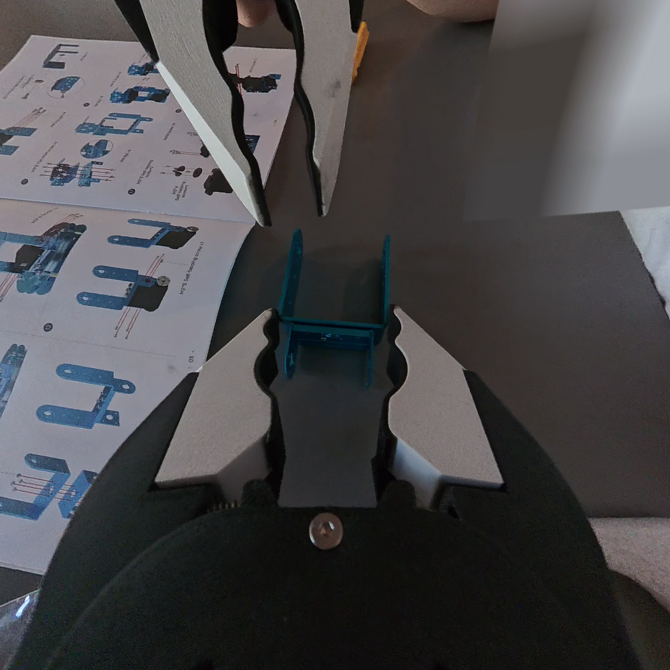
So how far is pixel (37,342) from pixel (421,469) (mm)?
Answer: 213 mm
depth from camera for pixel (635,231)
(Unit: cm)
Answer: 18 cm
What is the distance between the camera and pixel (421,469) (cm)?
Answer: 6 cm
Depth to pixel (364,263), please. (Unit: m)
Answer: 0.18 m
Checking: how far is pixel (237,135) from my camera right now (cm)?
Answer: 11 cm
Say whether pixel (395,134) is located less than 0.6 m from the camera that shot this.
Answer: yep
